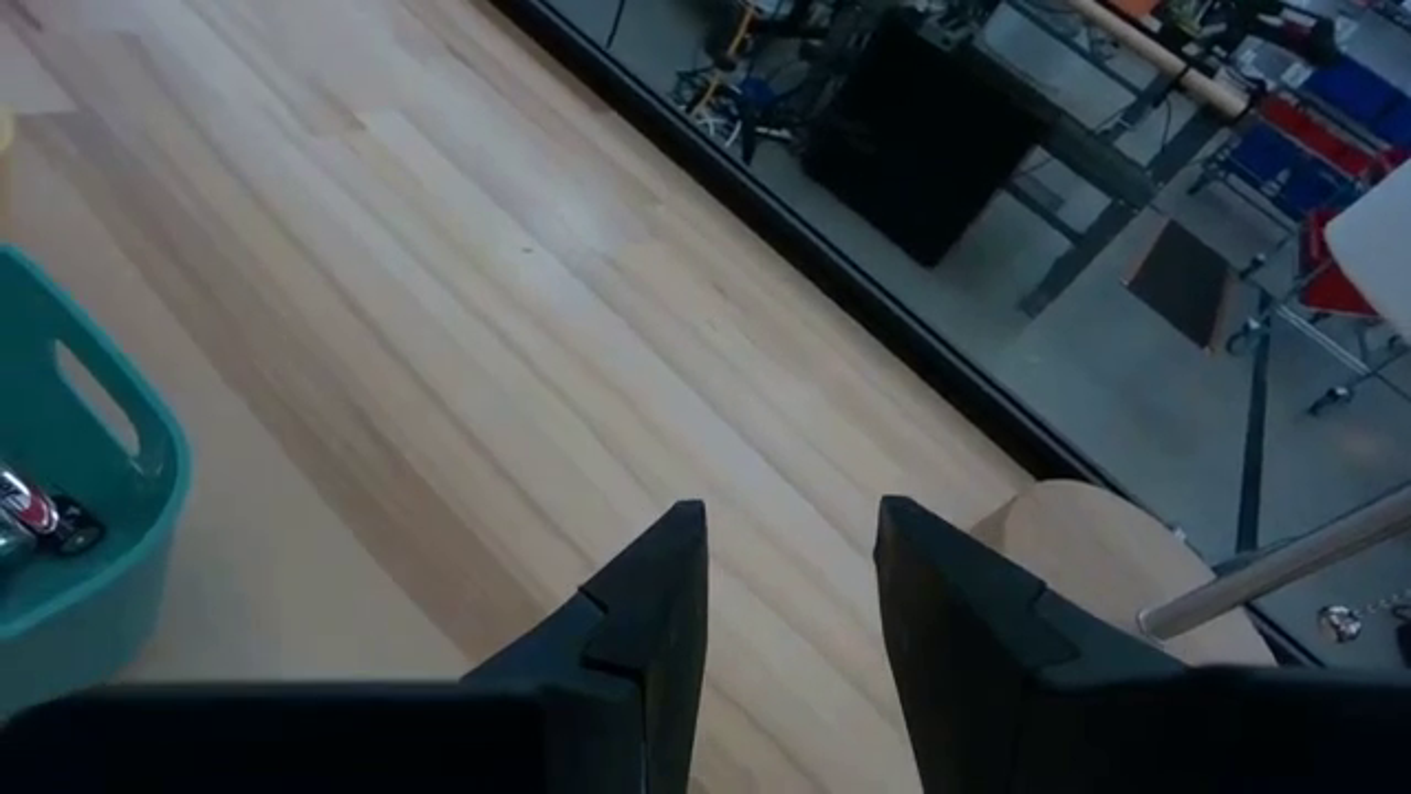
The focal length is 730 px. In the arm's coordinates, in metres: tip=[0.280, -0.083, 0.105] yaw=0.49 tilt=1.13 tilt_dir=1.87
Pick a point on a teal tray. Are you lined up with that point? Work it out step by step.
Teal tray: pixel (80, 603)
Where the gripper would land if lowered vertically: (573, 760)
Offset right in the image ~ -0.102 m
Offset up in the image ~ -0.002 m
Image right, in the arm's axes = (cos(yaw), sin(yaw)) = (cos(0.49), sin(0.49)) = (0.882, 0.471)
Image up, in the arm's axes = (-sin(yaw), cos(yaw)) = (-0.471, 0.882)
Move = offset right * image right + offset up * image up = -0.102 * (0.882, 0.471) + (-0.002) * (-0.471, 0.882) = (-0.089, -0.050) m
Goal = tip + move = (0.280, -0.083) + (-0.089, -0.050) = (0.191, -0.133) m
Length of the move = sqrt((-0.089)**2 + (-0.050)**2) = 0.102 m
Lined up (within 0.02 m)? 0.102 >= 0.02, so no
